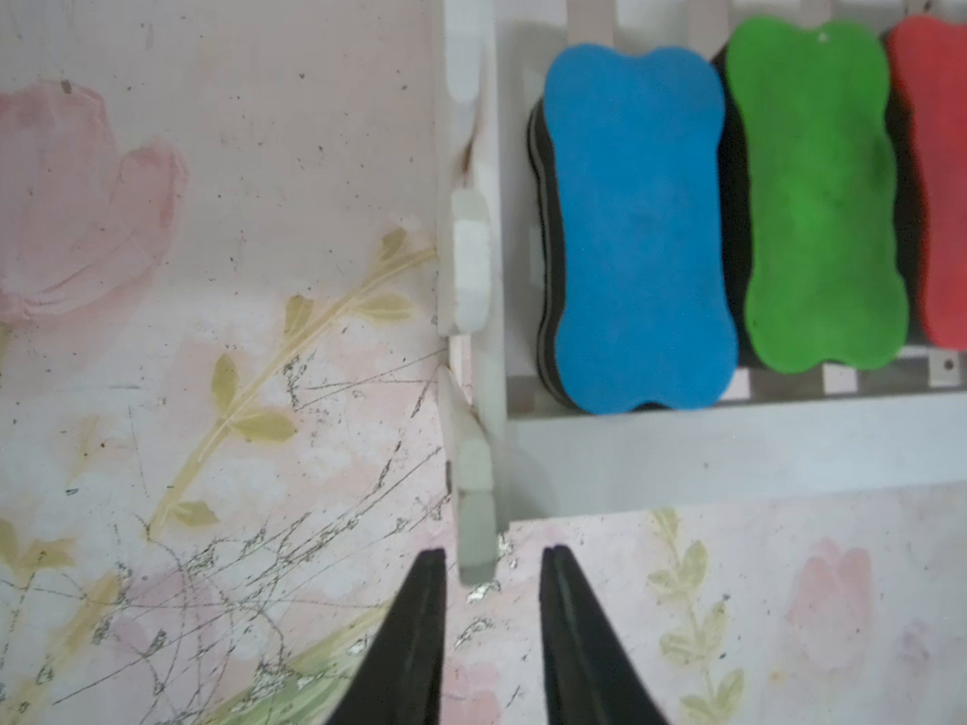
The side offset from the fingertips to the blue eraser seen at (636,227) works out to 29 millimeters right.
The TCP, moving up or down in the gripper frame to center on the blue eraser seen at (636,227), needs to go 61 millimeters up.
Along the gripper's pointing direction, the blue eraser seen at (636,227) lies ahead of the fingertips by 28 millimeters.
